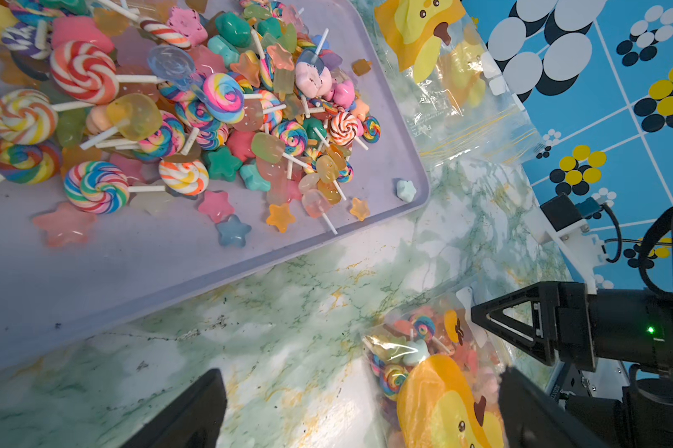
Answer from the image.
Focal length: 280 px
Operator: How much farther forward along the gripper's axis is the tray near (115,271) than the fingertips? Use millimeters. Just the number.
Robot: 64
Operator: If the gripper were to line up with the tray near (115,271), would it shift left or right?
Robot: left
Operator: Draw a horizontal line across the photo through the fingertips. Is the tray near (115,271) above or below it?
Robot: above
